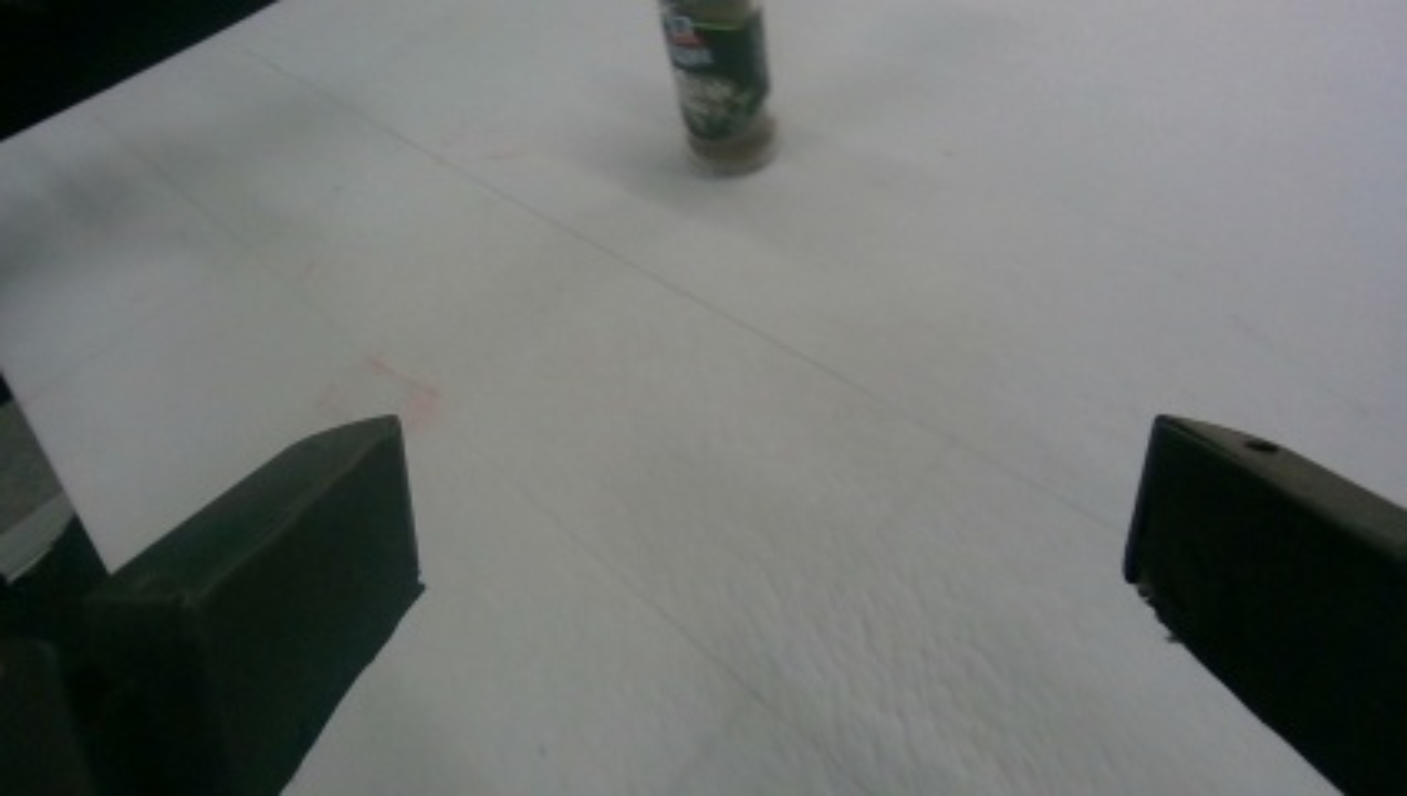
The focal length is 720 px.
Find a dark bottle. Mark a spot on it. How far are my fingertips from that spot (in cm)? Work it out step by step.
Where the fingertips would meet: pixel (759, 439), depth ≈ 11.2 cm
Dark bottle: pixel (715, 41), depth ≈ 25.4 cm
Forward = object depth - fingertip depth = 25.4 - 11.2 = 14.2 cm
Right of the fingertips ≈ -0.4 cm
Down from the fingertips ≈ -13.2 cm
Total distance = sqrt(forward^2 + right^2 + down^2) = sqrt(14.2^2 + (-0.4)^2 + (-13.2)^2) = 19.4 cm
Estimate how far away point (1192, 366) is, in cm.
21.5
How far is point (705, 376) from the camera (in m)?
0.24
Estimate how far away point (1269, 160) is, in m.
0.26
